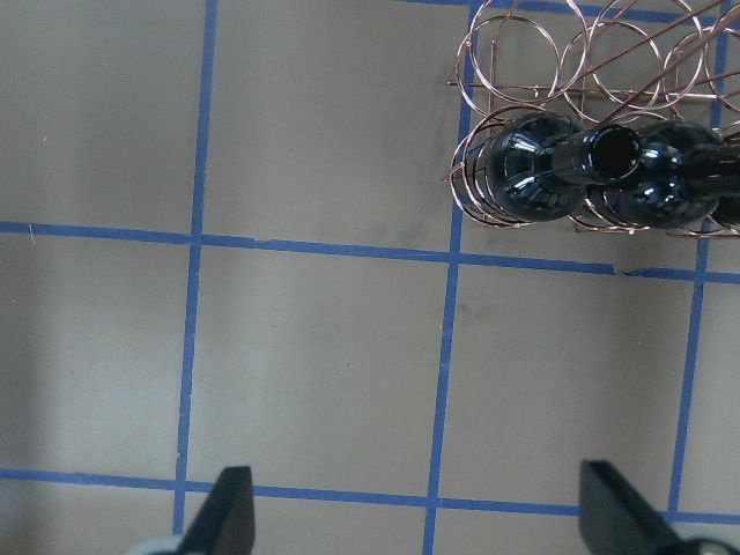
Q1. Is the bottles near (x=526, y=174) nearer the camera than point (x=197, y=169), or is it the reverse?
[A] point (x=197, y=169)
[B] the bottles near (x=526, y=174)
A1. B

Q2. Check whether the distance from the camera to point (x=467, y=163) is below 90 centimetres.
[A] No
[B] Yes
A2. B

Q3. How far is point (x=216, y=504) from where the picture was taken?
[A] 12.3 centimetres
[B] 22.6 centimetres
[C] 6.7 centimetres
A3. A

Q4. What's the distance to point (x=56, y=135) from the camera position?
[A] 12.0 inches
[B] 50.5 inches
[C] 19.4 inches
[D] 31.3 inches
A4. C

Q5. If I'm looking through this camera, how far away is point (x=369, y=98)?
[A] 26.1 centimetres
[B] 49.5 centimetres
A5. B

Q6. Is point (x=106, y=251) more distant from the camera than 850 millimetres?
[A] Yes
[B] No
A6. B

